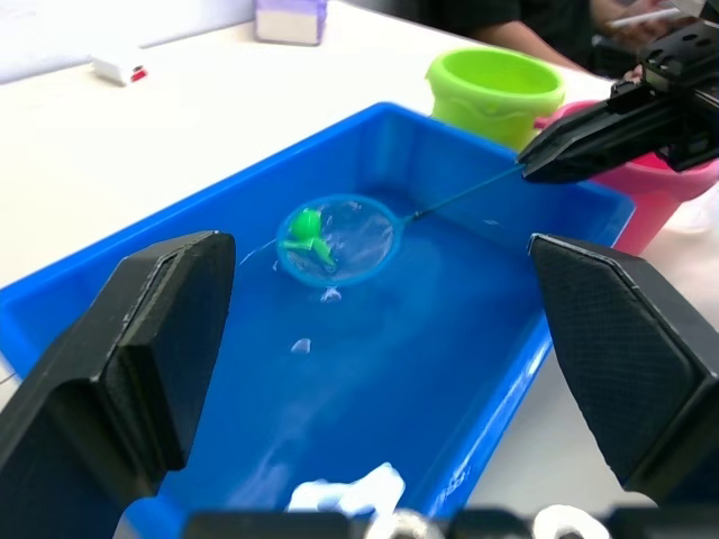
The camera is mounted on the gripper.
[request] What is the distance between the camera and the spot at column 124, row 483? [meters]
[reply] 0.063 m
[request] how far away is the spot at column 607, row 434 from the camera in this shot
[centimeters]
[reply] 7.2 cm
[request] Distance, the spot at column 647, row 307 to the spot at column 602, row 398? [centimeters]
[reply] 1.8 cm
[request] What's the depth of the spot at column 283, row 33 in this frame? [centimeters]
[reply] 68.9 cm
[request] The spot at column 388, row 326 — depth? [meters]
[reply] 0.263 m
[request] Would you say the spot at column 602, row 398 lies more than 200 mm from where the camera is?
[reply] nope
